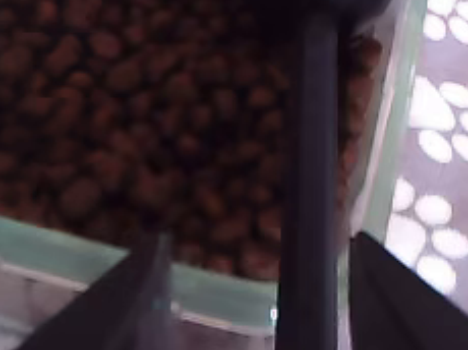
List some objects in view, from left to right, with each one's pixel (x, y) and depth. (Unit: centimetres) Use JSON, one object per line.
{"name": "brown kibble", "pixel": [66, 53], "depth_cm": 22.3}
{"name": "brown kibble", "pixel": [106, 45], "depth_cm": 23.0}
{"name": "brown kibble", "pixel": [123, 78], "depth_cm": 22.5}
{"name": "brown kibble", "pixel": [257, 261], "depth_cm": 18.4}
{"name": "brown kibble", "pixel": [269, 222], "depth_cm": 19.2}

